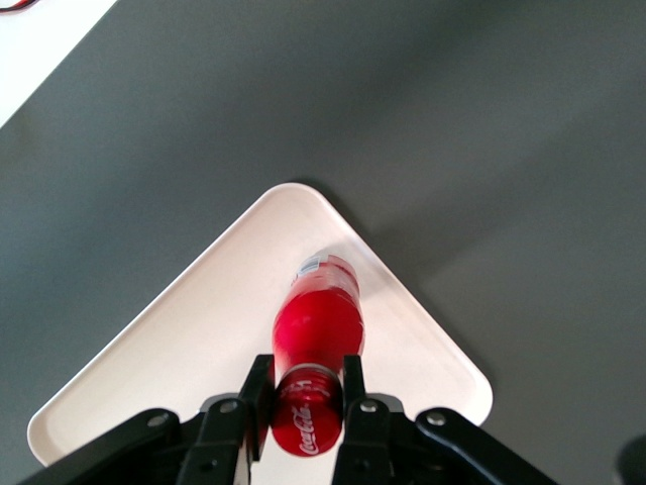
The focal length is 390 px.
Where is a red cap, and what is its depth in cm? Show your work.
Location: (308, 406)
Opposite edges: (306, 364), (306, 456)
Span in pixels = 456 - 364 = 92 px
Actual span ≈ 3.0 cm
Distance = focal length · actual span / span in pixels = 390 · 3.0 / 92 = 12.7 cm
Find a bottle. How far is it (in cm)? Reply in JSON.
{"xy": [319, 322], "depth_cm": 18.0}
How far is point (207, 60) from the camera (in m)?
0.306
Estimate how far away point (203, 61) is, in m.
0.307
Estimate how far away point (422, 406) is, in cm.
33.3
